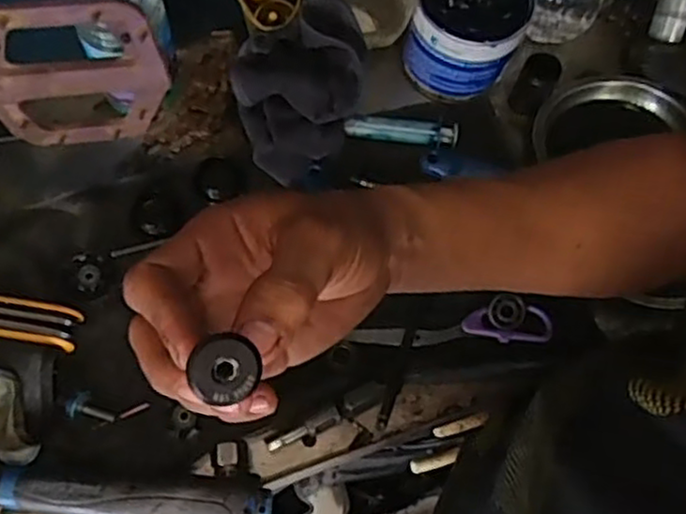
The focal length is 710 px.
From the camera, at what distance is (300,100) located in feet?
1.928

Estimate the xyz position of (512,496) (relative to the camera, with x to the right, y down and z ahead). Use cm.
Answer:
(9.8, 13.9, 41.6)

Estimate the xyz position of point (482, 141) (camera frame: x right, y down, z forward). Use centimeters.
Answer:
(12.7, -10.6, 65.3)

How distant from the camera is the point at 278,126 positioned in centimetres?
60.6

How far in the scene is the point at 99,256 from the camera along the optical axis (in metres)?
0.597

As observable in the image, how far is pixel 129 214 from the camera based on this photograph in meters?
0.600

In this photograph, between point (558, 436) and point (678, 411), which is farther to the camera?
point (558, 436)

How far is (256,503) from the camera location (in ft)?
1.606

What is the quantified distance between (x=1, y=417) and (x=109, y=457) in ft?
0.316

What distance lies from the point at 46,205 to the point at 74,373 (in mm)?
155

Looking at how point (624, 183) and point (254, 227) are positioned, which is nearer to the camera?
point (254, 227)

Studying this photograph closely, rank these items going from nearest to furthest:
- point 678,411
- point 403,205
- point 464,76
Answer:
point 678,411 < point 403,205 < point 464,76

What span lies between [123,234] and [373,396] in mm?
252

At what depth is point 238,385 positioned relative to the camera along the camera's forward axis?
25.1 centimetres

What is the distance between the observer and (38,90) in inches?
14.02

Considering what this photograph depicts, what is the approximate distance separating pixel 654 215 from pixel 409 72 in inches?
13.07

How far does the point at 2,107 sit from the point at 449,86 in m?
0.410

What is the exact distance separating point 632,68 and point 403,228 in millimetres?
438

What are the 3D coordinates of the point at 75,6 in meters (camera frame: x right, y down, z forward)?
(-0.122, -0.114, 0.315)

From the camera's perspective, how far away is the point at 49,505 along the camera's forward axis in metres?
0.489

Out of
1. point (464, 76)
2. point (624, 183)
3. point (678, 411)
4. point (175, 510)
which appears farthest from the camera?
point (464, 76)

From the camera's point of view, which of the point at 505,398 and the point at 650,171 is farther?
the point at 505,398

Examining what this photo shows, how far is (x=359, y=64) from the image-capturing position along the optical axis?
1.946 ft
